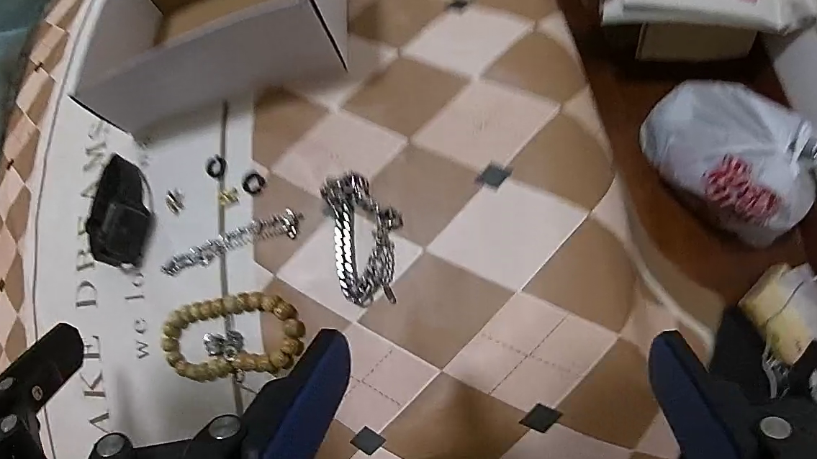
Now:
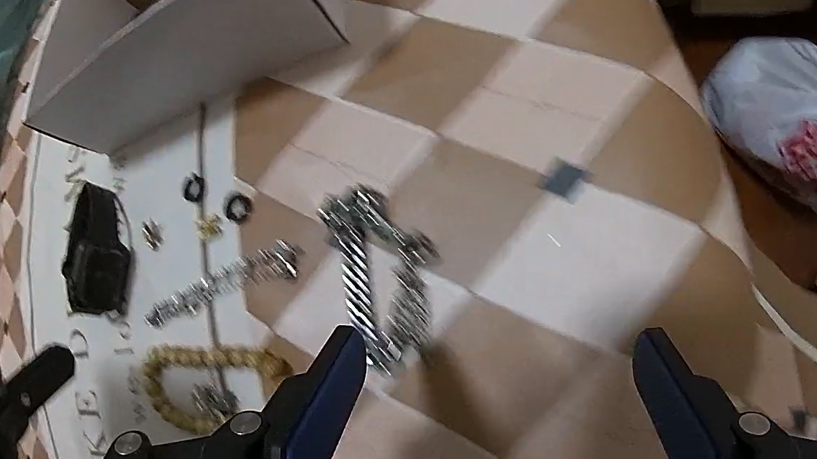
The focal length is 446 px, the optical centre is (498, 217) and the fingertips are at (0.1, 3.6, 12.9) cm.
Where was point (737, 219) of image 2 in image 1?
[622, 213]
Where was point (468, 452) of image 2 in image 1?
[418, 366]
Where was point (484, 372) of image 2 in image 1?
[432, 306]
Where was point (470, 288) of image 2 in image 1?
[425, 247]
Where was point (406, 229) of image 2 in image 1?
[383, 204]
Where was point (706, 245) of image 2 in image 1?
[593, 227]
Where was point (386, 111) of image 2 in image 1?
[373, 120]
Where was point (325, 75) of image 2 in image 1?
[329, 91]
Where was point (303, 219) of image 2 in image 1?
[306, 194]
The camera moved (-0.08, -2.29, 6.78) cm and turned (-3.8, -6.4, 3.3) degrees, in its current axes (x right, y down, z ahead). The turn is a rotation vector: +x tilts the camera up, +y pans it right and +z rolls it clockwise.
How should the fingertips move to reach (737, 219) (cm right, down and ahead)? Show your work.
In image 1: (622, 213)
Lens distortion: too large to triangulate
Estimated depth ≈ 14.8 cm
Right of the camera ≈ 8.9 cm
Down from the camera ≈ 0.1 cm
From the fingertips = (right, down, depth) − fingertips = (8.9, 0.1, 14.8) − (0.1, 3.6, 12.9) = (8.8, -3.5, 1.9) cm
Between the fingers? no
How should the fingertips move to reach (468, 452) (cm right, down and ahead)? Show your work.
In image 1: (418, 366)
Lens distortion: too large to triangulate
Estimated depth ≈ 13.8 cm
Right of the camera ≈ -1.0 cm
Down from the camera ≈ 8.1 cm
From the fingertips = (right, down, depth) − fingertips = (-1.0, 8.1, 13.8) − (0.1, 3.6, 12.9) = (-1.1, 4.5, 0.9) cm
Between the fingers? no
